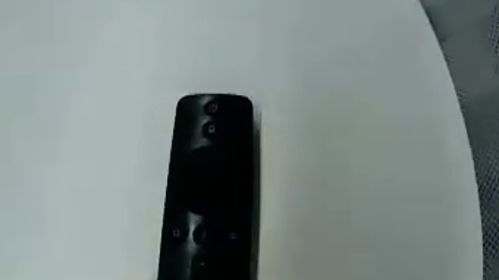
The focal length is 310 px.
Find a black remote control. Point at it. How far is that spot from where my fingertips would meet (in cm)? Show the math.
Where the fingertips would meet: at (199, 259), depth: about 12.4 cm
Black remote control: at (204, 273), depth: about 11.1 cm
Forward = object depth - fingertip depth = 11.1 - 12.4 = -1.3 cm
Right of the fingertips: about 0.2 cm
Down from the fingertips: about 0.0 cm
Distance = sqrt(forward^2 + right^2 + down^2) = sqrt((-1.3)^2 + 0.2^2 + 0.0^2) = 1.3 cm
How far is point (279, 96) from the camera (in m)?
0.165
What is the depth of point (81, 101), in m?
0.164
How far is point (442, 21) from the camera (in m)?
0.197
